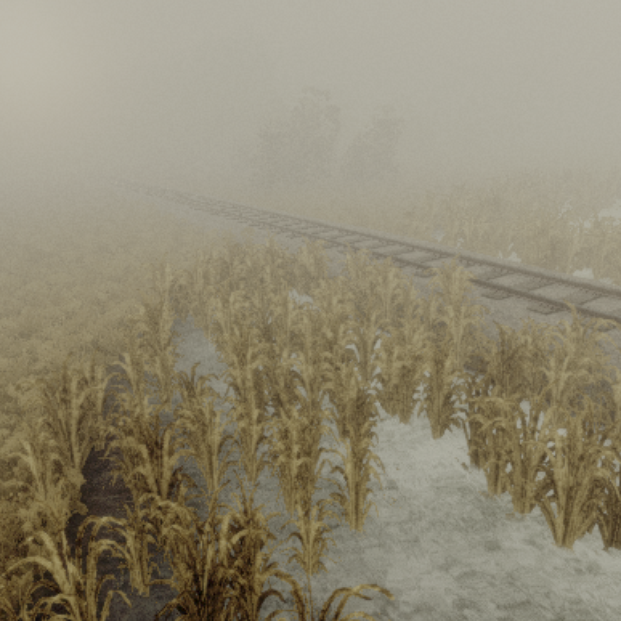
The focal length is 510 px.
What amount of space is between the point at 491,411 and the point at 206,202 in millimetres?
27681

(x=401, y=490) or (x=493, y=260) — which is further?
(x=493, y=260)

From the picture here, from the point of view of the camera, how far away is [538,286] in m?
13.4

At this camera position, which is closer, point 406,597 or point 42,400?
point 406,597

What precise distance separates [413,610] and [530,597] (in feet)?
4.31

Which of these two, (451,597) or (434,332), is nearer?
(451,597)

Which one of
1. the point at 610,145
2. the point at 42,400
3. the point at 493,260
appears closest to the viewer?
the point at 42,400

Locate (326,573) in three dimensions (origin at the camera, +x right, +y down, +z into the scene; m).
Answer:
(0.16, 3.07, 6.36)

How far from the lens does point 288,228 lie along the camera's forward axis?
21440 mm

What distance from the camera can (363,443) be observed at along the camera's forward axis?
672 centimetres

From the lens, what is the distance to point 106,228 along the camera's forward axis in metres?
27.2

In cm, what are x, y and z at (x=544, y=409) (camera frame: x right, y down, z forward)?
(380, 158, 896)

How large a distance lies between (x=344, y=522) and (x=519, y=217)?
15.3 metres

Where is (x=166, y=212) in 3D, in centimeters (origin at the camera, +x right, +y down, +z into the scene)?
(-892, -609, 3052)

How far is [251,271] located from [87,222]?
21.1m

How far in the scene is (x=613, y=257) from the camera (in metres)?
15.5

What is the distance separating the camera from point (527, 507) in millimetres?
7106

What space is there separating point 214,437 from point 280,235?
49.2 ft

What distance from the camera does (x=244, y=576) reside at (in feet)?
15.9

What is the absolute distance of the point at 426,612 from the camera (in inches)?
234

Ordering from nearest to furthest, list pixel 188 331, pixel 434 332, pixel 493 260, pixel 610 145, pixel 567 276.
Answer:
pixel 434 332
pixel 188 331
pixel 567 276
pixel 493 260
pixel 610 145

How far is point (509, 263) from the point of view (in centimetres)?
1611
